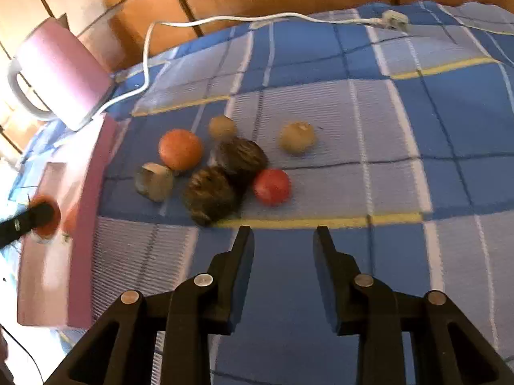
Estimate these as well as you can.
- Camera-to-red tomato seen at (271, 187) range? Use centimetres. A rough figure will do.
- 17 centimetres
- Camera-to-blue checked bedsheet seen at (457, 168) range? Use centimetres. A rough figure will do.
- 15 centimetres
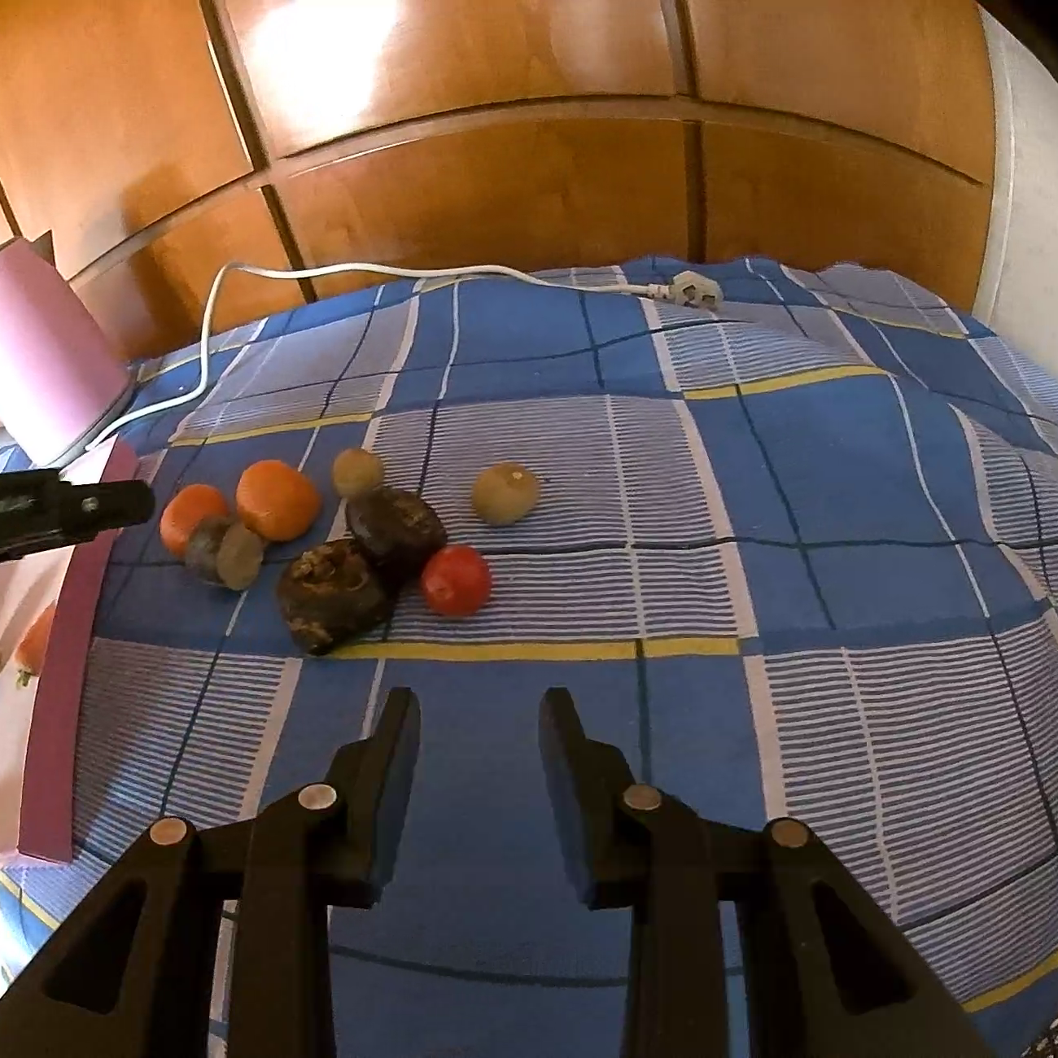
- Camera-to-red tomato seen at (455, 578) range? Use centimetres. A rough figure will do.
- 18 centimetres
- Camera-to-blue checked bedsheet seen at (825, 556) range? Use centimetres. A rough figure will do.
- 17 centimetres
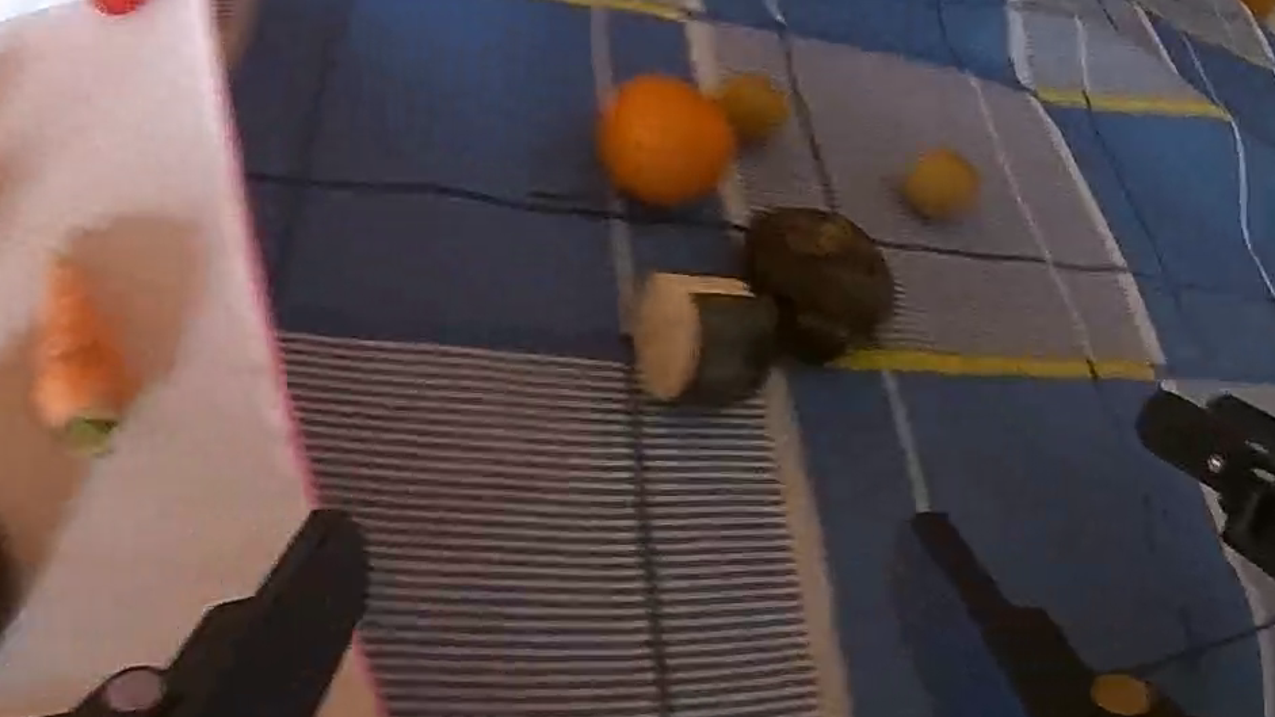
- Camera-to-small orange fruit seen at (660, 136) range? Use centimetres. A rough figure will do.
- 23 centimetres
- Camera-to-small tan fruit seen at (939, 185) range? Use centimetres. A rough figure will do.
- 28 centimetres
